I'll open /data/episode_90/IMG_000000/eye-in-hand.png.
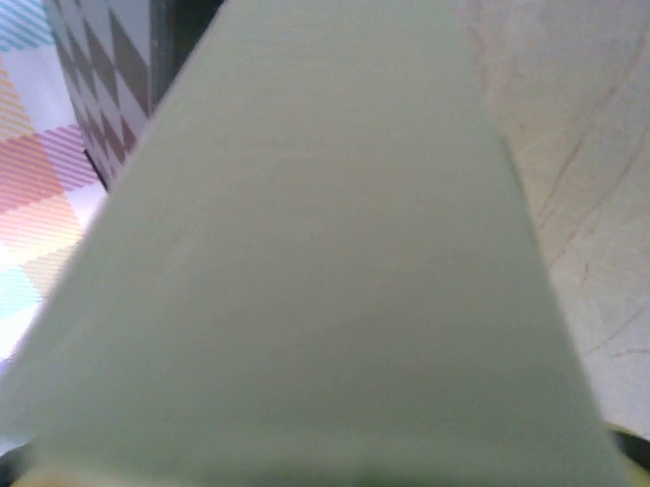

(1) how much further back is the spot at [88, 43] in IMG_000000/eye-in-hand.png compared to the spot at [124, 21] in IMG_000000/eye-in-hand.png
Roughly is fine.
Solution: 6 centimetres
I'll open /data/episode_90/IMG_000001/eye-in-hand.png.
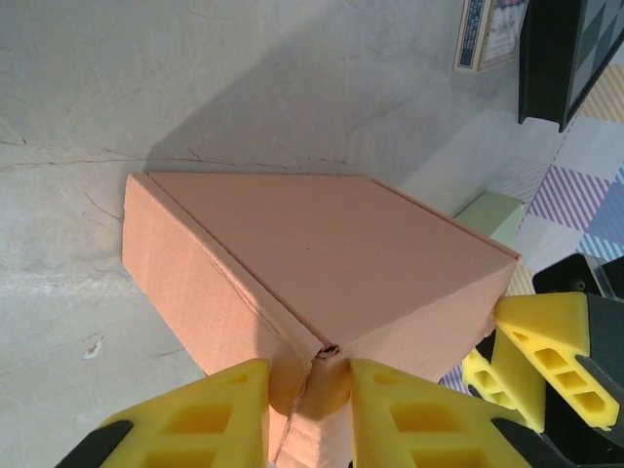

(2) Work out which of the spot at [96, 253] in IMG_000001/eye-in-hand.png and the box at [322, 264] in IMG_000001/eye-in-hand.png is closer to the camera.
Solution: the box at [322, 264] in IMG_000001/eye-in-hand.png
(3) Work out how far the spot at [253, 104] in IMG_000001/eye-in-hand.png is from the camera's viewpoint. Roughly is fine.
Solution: 17 centimetres
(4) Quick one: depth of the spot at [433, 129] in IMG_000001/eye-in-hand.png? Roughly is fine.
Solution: 29 centimetres
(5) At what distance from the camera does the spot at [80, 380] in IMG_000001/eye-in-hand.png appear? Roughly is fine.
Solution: 16 centimetres
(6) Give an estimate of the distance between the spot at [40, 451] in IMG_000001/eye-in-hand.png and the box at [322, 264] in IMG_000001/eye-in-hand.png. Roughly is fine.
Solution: 15 centimetres
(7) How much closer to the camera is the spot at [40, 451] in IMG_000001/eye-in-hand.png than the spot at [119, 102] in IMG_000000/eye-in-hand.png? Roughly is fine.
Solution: 8 centimetres
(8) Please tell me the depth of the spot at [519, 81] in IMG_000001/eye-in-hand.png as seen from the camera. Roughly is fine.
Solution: 36 centimetres
